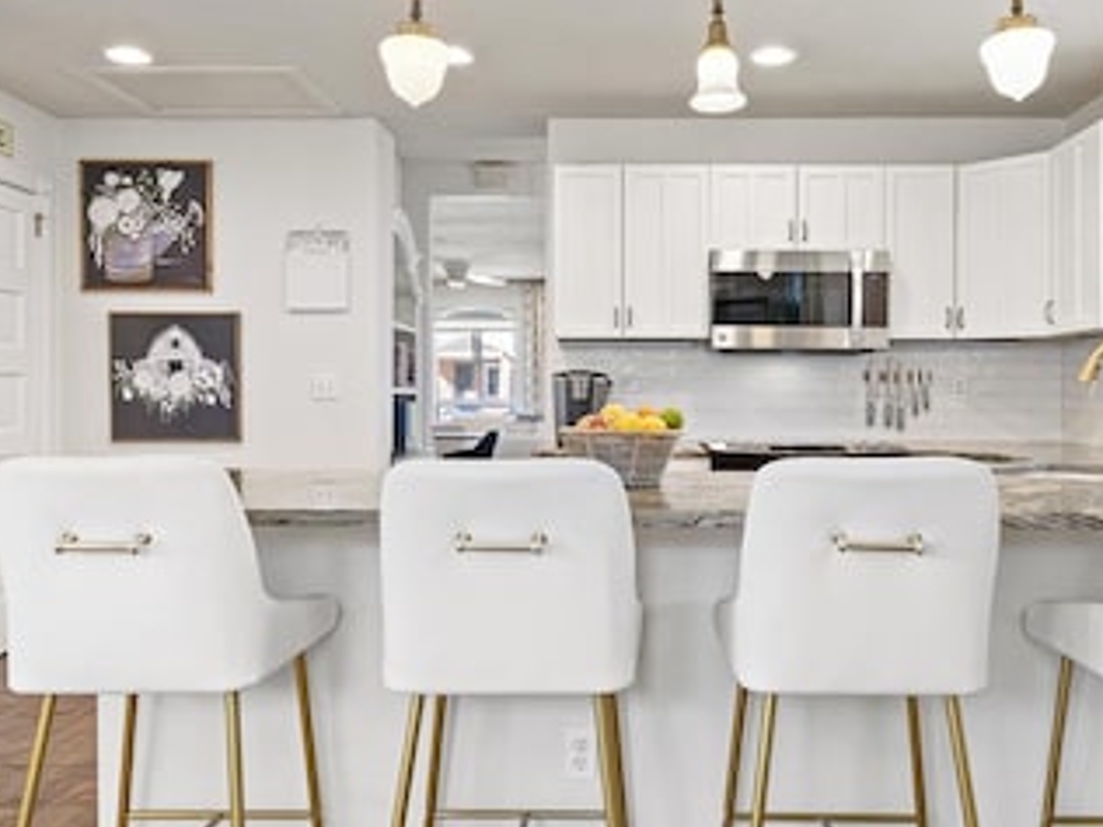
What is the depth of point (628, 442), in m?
2.297
